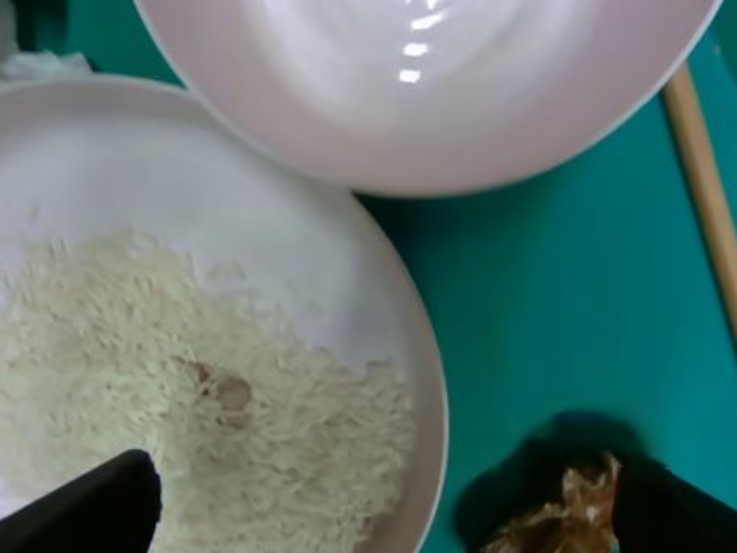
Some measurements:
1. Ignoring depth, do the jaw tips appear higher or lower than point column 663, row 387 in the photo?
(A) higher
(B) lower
(B)
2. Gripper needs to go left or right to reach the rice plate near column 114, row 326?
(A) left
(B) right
(A)
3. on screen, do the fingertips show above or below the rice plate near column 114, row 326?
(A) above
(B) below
(B)
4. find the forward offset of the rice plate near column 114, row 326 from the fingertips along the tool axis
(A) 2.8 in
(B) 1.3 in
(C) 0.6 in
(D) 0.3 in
(A)
